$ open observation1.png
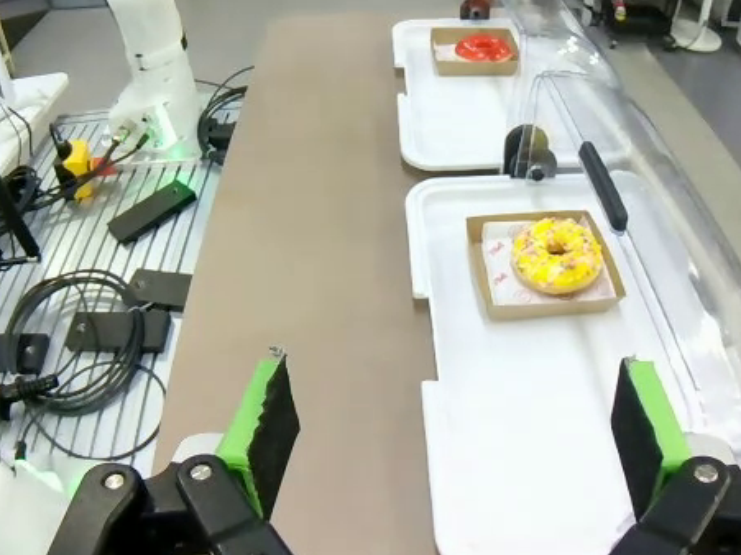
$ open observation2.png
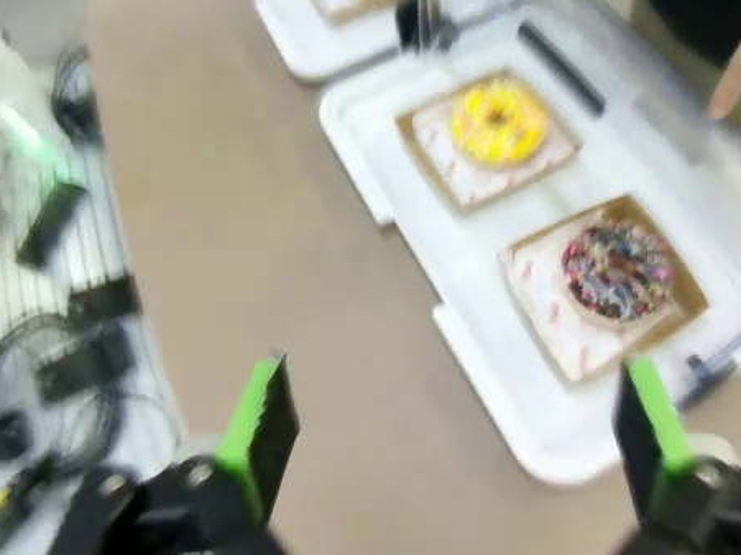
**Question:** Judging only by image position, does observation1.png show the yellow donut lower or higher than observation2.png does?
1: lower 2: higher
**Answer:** 1

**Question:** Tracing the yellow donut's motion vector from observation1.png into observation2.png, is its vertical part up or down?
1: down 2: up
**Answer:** 2

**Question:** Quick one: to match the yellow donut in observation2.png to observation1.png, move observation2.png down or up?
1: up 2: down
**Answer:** 2

